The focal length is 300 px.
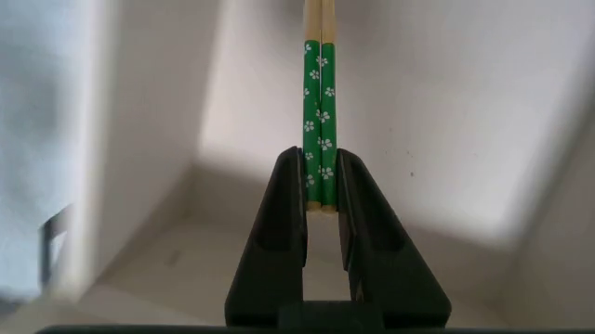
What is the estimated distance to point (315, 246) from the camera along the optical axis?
0.29m

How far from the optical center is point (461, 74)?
267mm

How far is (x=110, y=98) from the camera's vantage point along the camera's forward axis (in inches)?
6.38

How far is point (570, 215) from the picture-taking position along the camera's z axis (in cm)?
24.2

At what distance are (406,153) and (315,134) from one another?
0.17m

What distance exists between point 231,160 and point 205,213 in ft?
0.21

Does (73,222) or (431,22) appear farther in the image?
(431,22)

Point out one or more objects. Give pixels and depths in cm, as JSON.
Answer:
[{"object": "drawer", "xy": [466, 121], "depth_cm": 27.2}, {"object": "chopsticks", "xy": [320, 102], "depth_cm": 14.9}]

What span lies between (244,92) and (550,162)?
281mm

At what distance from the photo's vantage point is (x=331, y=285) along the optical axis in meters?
0.26

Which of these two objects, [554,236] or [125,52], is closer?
[125,52]

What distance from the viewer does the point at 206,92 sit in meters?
0.28

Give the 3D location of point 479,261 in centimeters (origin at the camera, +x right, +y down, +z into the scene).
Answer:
(17.9, 9.3, 29.3)

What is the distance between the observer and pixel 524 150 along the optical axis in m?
0.27

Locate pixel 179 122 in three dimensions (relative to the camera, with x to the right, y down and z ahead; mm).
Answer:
(-95, -36, 248)

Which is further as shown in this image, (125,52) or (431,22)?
(431,22)

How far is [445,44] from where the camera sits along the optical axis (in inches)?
10.42

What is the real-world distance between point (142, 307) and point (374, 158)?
0.721 feet
